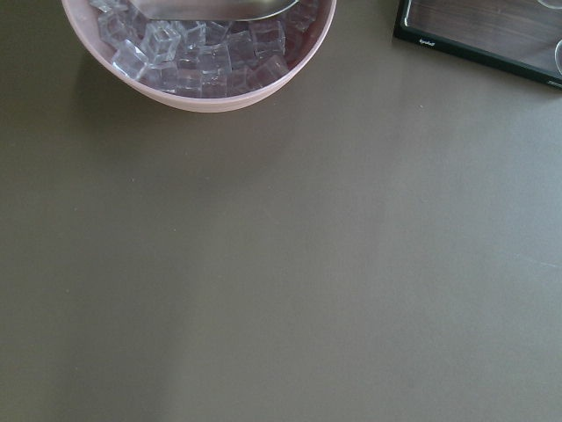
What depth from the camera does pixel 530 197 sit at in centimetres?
40.6

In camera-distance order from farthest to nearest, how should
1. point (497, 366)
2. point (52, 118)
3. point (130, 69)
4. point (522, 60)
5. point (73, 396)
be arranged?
1. point (522, 60)
2. point (497, 366)
3. point (52, 118)
4. point (73, 396)
5. point (130, 69)

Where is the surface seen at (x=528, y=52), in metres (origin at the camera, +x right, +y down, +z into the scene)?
(0.255, -0.163, 0.419)

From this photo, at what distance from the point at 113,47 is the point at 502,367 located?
1.444ft

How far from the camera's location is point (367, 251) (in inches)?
14.91

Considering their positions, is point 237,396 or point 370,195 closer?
point 237,396

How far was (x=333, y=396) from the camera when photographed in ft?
1.177

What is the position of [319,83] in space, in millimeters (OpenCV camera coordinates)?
(36, -122, 393)

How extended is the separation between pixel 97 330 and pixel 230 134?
205mm

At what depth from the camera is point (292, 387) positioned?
356mm

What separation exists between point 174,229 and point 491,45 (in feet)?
1.198

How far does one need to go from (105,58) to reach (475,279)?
37.5 cm

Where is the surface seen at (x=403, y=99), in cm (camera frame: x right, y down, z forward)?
(12.0, -10.9, 40.2)

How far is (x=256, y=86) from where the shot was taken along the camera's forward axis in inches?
12.43

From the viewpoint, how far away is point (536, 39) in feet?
1.386

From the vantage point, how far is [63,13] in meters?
0.370

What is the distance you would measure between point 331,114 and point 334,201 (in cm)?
8.5

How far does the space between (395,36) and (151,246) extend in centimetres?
31.2

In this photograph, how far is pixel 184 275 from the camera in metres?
0.356

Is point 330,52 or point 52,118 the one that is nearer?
point 52,118

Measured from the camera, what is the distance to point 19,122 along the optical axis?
1.161 ft

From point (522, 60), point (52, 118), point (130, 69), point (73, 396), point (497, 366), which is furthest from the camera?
point (522, 60)

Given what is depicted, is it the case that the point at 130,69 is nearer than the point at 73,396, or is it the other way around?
the point at 130,69
